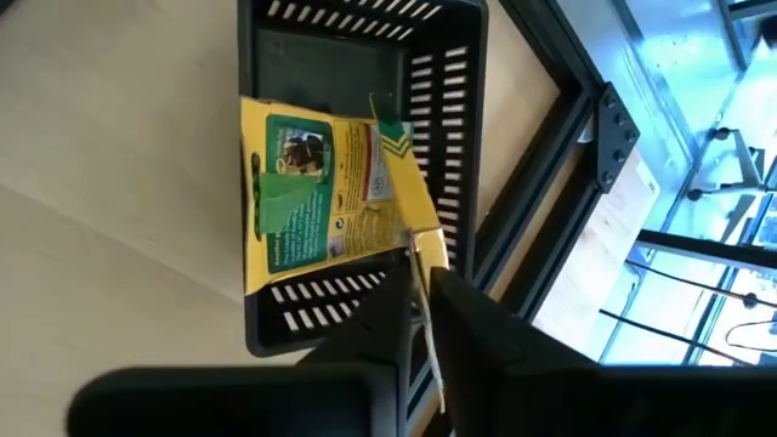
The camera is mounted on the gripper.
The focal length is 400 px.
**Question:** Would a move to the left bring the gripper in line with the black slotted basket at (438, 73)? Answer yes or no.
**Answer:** No

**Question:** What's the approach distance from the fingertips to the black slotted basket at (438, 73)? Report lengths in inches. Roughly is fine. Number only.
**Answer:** 5

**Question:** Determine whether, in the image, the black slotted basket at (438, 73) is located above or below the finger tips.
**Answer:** Above

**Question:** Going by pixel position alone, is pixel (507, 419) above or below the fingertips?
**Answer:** Below

